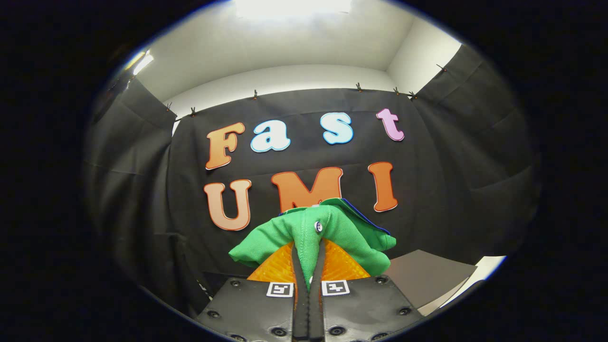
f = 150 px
Guess how far the point at x=340, y=161 is from the lens. (in cm) Round it. Return JSON.
Answer: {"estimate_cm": 83}
How far away does the point at x=334, y=110 sit from the point where this was shot? (in cm) Round it. Return JSON.
Answer: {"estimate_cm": 93}
I want to know how far the point at x=238, y=90 is from the point at x=370, y=185. (in cm) Round it. Return JSON.
Answer: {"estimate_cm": 215}
